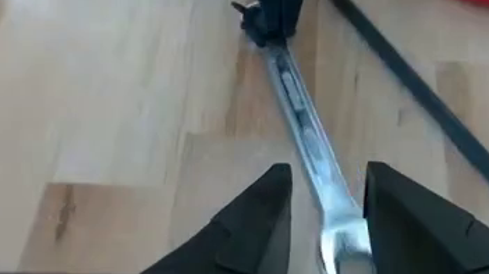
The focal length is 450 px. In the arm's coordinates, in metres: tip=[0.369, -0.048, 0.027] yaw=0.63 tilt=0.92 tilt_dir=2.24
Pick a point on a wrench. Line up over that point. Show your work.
Wrench: pixel (311, 149)
Spot straight below the gripper: (331, 218)
Error right in the picture ~ -0.006 m
Error up in the picture ~ 0.023 m
Picture right, in the arm's axes = (cos(yaw), sin(yaw)) = (cos(0.63), sin(0.63)) = (0.808, 0.589)
Picture up, in the arm's axes = (-sin(yaw), cos(yaw)) = (-0.589, 0.808)
Move = error right * picture right + error up * picture up = -0.006 * (0.808, 0.589) + 0.023 * (-0.589, 0.808) = (-0.018, 0.015) m
New position = tip + move = (0.369, -0.048) + (-0.018, 0.015) = (0.351, -0.033) m
Length of the move = sqrt((-0.018)**2 + 0.015**2) = 0.023 m
Lined up before the move (within 0.02 m)? 0.023 >= 0.02, so no
